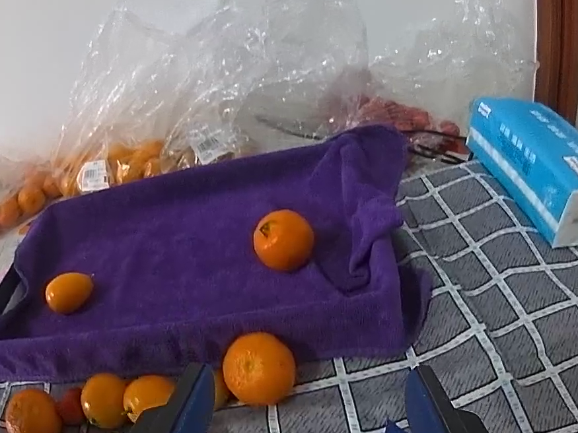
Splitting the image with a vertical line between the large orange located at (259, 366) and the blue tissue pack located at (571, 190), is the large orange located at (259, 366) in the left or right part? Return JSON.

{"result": "left"}

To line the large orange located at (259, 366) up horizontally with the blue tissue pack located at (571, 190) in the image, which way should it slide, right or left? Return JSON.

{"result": "right"}

